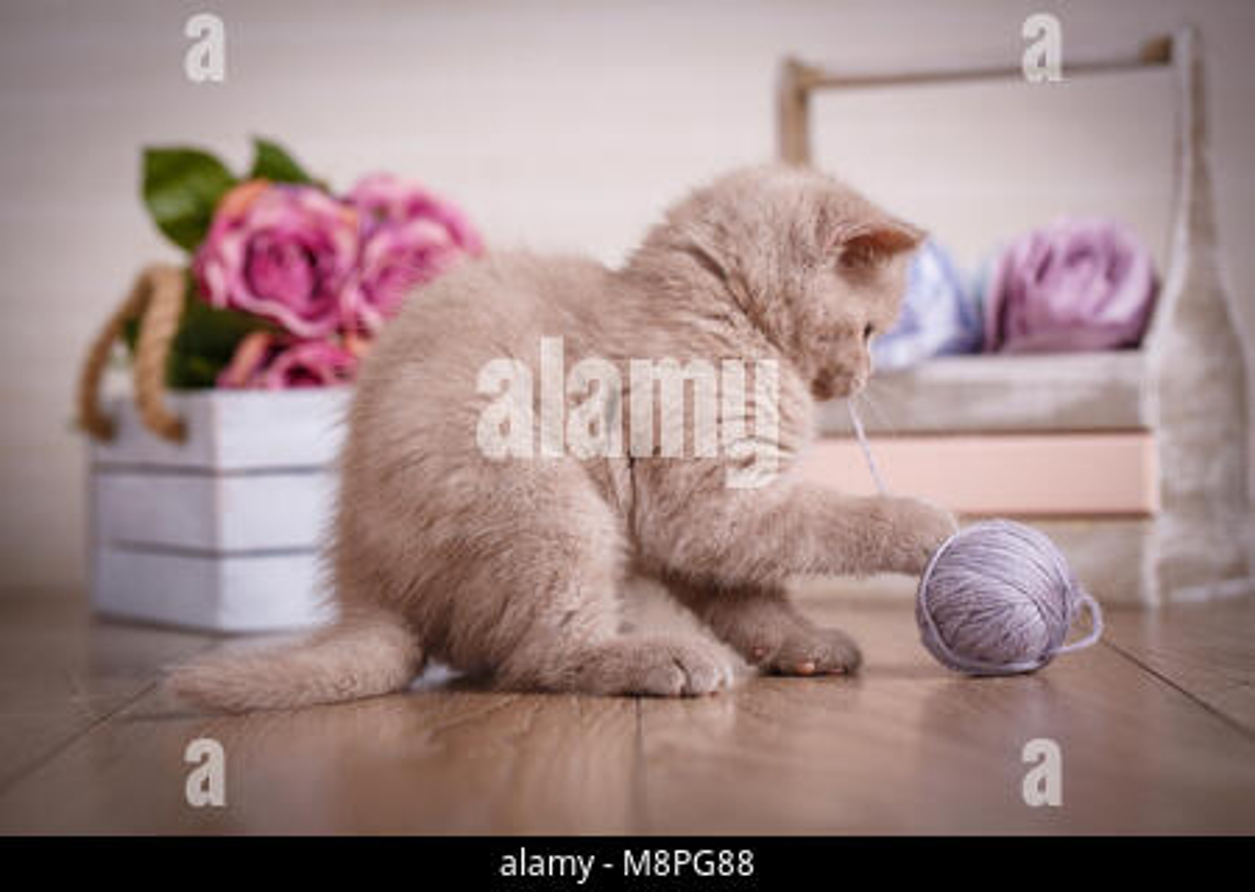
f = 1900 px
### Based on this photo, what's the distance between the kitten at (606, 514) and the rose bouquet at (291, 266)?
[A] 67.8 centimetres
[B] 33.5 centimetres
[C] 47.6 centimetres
B

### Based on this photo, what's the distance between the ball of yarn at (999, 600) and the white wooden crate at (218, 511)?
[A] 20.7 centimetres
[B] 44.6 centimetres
B

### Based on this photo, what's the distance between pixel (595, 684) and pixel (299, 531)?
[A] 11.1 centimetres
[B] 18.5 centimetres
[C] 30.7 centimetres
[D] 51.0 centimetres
C

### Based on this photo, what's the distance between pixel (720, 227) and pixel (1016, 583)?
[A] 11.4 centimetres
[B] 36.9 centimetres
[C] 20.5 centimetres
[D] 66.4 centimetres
C

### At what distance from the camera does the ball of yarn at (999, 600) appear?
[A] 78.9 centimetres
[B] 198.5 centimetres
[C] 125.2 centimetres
A

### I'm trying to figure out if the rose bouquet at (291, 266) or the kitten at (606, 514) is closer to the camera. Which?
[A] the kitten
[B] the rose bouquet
A

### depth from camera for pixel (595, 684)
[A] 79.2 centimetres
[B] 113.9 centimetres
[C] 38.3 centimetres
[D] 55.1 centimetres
A

